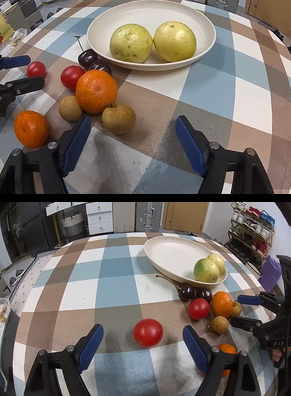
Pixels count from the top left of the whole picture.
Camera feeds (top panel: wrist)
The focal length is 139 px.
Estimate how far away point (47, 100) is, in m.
0.183
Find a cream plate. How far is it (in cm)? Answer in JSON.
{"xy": [149, 10], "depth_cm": 29.3}
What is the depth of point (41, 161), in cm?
5.5
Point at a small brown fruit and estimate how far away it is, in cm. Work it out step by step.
Position in the image: (119, 118)
Edge pixels: (101, 117), (136, 120)
Size in the image = √((136 − 101)² + (120 − 117)²) = 35 px
Real size ≈ 3.4 cm
Depth = focal length × real size ÷ size in the image = 139 × 3.4 ÷ 35 = 13.5 cm
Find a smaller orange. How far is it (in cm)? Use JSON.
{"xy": [31, 128], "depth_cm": 11.7}
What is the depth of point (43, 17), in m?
2.015
